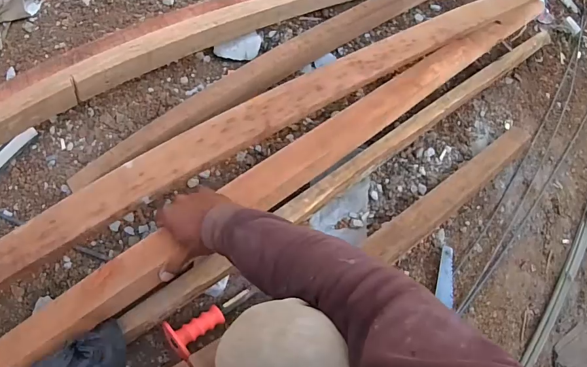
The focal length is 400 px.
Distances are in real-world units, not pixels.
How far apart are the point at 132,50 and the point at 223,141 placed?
0.775ft

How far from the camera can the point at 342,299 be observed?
341 millimetres

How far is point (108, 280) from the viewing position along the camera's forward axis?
0.52 m

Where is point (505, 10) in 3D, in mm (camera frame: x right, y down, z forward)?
(579, -477, 919)

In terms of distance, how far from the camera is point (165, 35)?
2.129 ft

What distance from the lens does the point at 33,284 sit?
58.5 centimetres

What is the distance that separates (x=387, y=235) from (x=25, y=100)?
2.132 ft

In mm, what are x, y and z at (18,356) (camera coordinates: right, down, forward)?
(-397, 246, 442)

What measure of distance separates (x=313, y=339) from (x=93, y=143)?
0.60 meters

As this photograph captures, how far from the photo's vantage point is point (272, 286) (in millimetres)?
421

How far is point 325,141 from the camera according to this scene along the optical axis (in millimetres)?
676

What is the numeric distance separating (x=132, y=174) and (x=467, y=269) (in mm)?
690

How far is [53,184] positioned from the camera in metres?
0.65

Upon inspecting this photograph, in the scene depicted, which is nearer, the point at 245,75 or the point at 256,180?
the point at 256,180

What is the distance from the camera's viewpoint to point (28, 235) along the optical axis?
0.48m

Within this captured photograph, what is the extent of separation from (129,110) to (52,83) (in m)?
0.21

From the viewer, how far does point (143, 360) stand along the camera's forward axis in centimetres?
59.1

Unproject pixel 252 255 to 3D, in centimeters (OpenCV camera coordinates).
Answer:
(-4.5, 7.9, 43.6)

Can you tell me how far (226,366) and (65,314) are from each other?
32.6 cm
